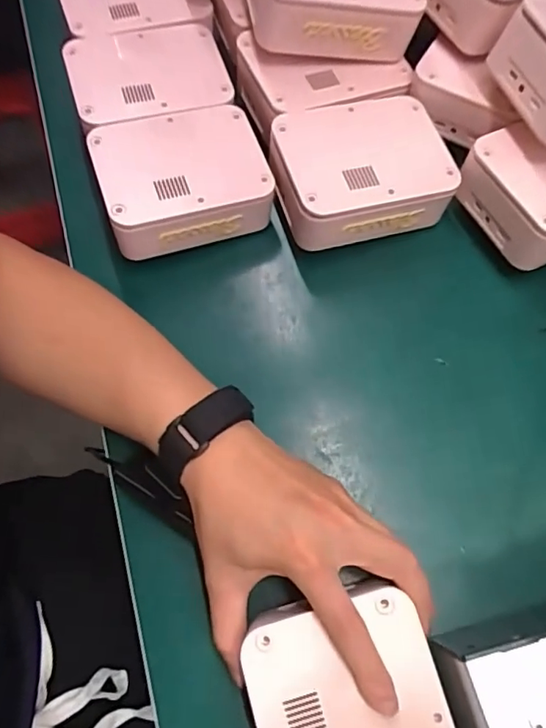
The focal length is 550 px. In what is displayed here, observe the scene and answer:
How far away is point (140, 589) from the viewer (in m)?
0.379

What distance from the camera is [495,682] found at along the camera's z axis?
0.875 ft

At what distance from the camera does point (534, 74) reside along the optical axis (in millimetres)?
371

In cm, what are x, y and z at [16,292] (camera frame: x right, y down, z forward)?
(-16.9, -4.7, 36.1)

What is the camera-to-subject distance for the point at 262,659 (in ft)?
0.958

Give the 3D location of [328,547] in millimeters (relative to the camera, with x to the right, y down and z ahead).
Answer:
(30, 99, 295)

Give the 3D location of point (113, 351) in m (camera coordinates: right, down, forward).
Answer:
(-0.106, -0.009, 0.365)

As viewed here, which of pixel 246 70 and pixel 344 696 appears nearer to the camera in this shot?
pixel 344 696

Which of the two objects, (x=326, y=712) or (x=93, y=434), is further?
(x=93, y=434)

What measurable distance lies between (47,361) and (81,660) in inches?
9.66

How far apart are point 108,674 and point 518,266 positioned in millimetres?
442

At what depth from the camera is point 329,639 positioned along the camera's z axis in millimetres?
292

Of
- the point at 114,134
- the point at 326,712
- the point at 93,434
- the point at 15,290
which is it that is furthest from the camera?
the point at 93,434

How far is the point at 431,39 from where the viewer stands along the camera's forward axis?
0.448 meters

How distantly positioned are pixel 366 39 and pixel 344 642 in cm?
41.8

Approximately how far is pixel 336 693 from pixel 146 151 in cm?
38.6

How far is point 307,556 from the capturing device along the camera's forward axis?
289mm

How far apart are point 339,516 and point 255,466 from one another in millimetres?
56

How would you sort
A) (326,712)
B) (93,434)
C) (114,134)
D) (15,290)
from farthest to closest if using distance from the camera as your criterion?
1. (93,434)
2. (114,134)
3. (15,290)
4. (326,712)

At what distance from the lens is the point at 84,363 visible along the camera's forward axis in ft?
1.196

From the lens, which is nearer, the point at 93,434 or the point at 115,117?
the point at 115,117

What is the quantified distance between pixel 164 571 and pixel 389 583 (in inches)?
6.37

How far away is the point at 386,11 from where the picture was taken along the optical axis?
407 mm
